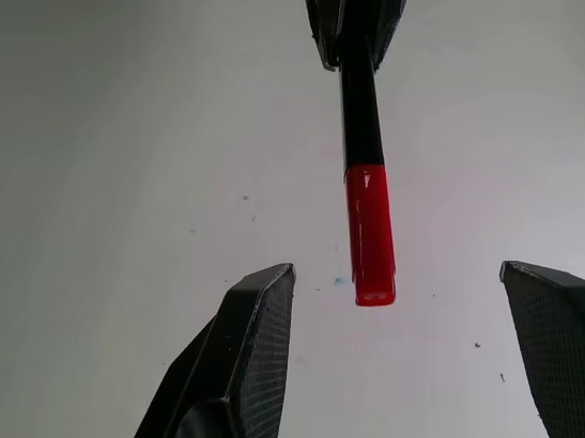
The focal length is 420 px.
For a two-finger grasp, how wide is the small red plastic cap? 1.0 centimetres.
